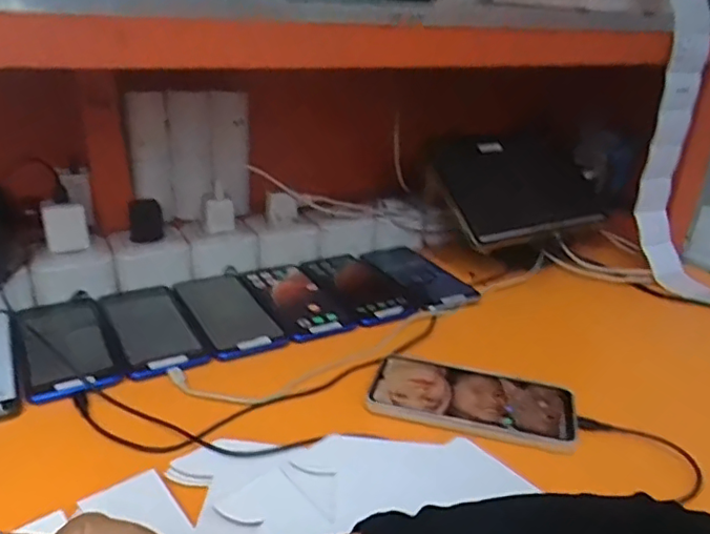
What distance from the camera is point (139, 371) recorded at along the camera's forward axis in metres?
0.53

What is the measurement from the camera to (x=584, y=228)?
847 mm

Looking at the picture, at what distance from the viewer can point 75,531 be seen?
0.27 metres

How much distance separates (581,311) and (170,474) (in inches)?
25.04

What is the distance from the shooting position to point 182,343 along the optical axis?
1.866 feet

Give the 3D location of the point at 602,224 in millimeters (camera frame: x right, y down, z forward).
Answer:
(340, -58, 827)

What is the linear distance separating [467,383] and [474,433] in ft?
0.19

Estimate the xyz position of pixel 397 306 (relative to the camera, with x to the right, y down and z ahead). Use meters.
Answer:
(0.047, 0.043, 0.658)

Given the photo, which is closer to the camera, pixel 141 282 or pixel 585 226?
pixel 141 282

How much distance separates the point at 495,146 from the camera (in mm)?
814

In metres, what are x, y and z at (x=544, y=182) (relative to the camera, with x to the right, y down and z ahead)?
(0.266, -0.119, 0.844)

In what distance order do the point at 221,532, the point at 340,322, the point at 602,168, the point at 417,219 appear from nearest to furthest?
the point at 221,532, the point at 340,322, the point at 417,219, the point at 602,168

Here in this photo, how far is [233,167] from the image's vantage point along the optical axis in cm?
77.8

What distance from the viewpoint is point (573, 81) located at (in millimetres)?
802

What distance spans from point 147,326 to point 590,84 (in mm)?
616

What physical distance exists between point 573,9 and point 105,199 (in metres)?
0.65

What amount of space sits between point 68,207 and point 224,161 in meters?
0.21

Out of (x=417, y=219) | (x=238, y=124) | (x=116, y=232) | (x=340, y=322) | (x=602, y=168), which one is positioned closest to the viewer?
(x=340, y=322)

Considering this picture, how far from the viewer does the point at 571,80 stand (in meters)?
0.80

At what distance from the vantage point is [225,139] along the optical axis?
0.76 metres

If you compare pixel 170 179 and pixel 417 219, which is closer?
pixel 170 179

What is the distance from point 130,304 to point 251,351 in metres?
0.15
